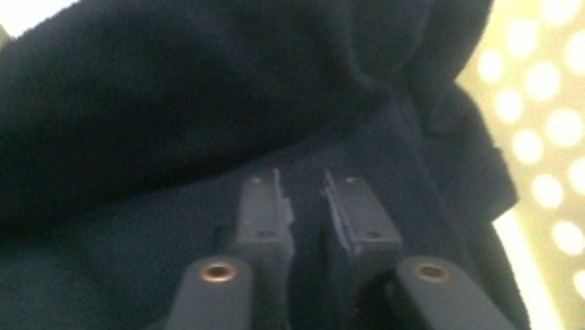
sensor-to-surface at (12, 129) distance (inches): 3
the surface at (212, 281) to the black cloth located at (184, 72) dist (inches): 2
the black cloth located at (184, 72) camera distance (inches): 4
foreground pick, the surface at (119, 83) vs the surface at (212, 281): surface at (212, 281)
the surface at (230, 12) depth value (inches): 4
